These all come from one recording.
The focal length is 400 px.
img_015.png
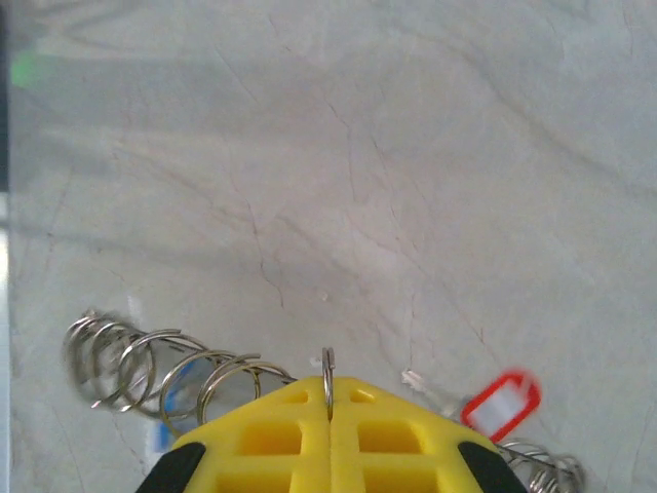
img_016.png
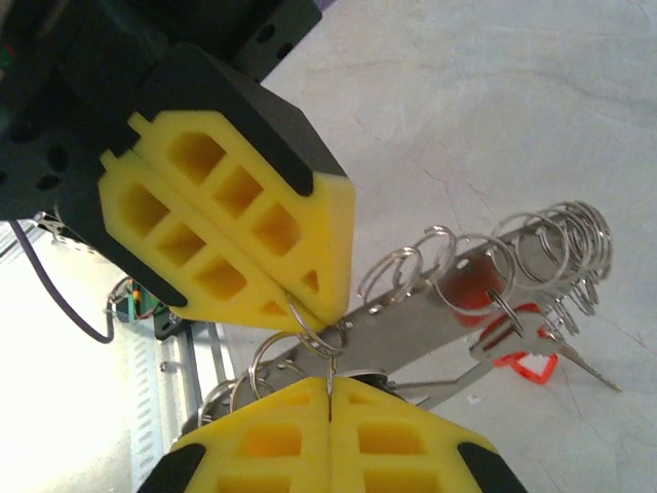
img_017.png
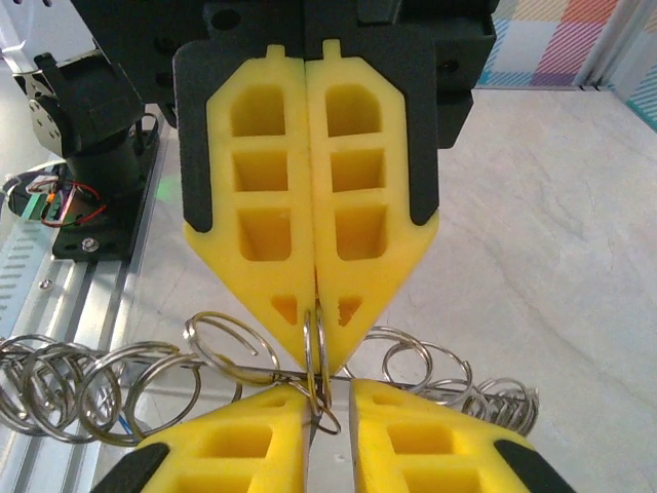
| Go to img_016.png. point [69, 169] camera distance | 89 mm |
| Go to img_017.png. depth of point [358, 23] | 79 mm |
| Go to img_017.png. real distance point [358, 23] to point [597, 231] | 479 mm |
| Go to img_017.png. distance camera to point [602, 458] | 293 mm |
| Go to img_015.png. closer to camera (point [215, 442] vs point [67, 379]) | point [215, 442] |
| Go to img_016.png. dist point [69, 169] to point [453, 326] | 103 mm |
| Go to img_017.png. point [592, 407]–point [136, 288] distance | 395 mm |
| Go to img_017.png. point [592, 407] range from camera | 318 mm |
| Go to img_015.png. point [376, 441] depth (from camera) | 72 mm |
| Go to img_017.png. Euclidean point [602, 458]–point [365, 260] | 328 mm |
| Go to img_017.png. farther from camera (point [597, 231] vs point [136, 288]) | point [597, 231] |
